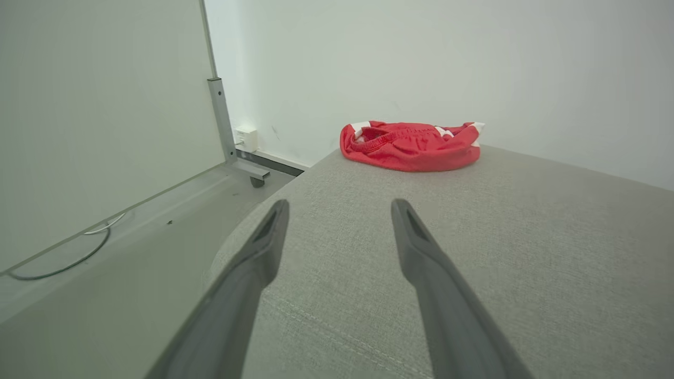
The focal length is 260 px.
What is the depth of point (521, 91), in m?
0.58
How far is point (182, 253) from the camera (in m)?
0.71
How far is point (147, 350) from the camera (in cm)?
48.0
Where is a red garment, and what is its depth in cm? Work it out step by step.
Position in the image: (406, 146)
Opposite edges: (340, 145), (479, 147)
Size in pixels = sqrt((479 - 340)^2 + (147 - 145)^2) = 139 px
Real size: about 23.0 cm
Distance = focal length * real size / size in pixels = 260 * 23.0 / 139 = 43.0 cm
